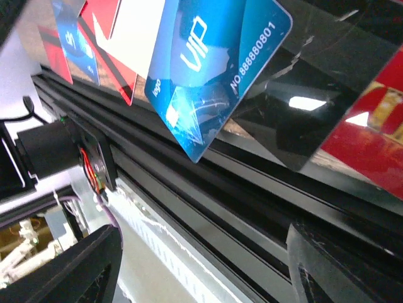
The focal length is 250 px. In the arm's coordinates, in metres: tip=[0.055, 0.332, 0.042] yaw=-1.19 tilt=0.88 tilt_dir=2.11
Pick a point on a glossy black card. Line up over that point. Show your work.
Glossy black card: at (303, 114)
Going straight down, the gripper lands at: (266, 197)
Offset right in the picture ≈ 0.012 m
Offset up in the picture ≈ 0.049 m
Picture right, in the arm's axes = (cos(yaw), sin(yaw)) = (cos(-1.19), sin(-1.19)) = (0.372, -0.928)
Picture up, in the arm's axes = (-sin(yaw), cos(yaw)) = (0.928, 0.372)
Move = offset right · picture right + offset up · picture up = 0.012 · (0.372, -0.928) + 0.049 · (0.928, 0.372) = (0.050, 0.007) m
Goal = tip + move = (0.055, 0.332) + (0.050, 0.007) = (0.105, 0.339) m
Length of the move = √(0.050² + 0.007²) = 0.050 m
Lined up before the move (within 0.02 m)? 0.050 ≥ 0.02, so no
